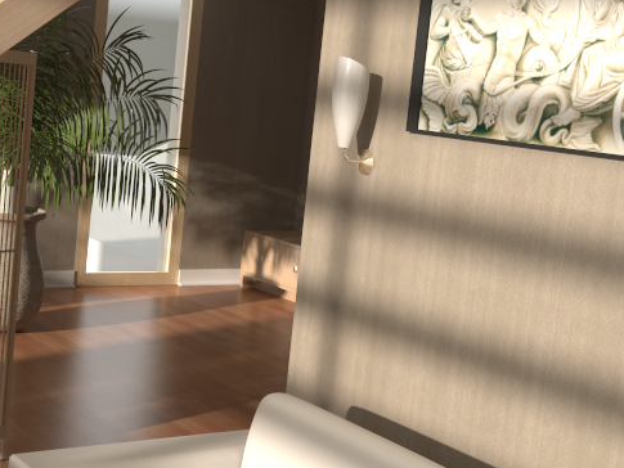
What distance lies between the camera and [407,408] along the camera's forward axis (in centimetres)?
340

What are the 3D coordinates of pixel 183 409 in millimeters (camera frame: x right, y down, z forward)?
(-629, 856, 5568)

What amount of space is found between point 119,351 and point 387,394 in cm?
338

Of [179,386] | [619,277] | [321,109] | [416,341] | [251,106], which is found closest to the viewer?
[619,277]

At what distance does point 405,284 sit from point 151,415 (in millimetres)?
2357

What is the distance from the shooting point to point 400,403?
3426 mm

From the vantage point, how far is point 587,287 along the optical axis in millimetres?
2876

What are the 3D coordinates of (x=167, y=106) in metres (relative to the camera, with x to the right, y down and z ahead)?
(-1.10, -0.97, 8.61)

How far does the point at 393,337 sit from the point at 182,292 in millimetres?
5288

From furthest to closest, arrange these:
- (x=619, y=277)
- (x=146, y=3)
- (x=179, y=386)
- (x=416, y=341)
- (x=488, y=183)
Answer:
(x=146, y=3), (x=179, y=386), (x=416, y=341), (x=488, y=183), (x=619, y=277)

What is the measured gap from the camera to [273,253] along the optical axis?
28.7ft

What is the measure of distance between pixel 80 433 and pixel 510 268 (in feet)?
8.55

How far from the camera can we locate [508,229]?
3.08 meters

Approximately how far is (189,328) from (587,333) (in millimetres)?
4757

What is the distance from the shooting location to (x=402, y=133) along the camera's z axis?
3.43 m

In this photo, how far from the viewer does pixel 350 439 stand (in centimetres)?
295

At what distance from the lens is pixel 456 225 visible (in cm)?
324

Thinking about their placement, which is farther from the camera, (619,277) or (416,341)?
(416,341)

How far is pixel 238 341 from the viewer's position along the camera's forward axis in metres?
7.17

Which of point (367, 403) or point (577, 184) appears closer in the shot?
point (577, 184)

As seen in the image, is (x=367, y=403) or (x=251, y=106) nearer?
(x=367, y=403)

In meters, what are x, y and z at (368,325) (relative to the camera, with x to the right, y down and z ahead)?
(0.17, 0.28, 3.55)

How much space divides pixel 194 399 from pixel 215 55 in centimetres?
374
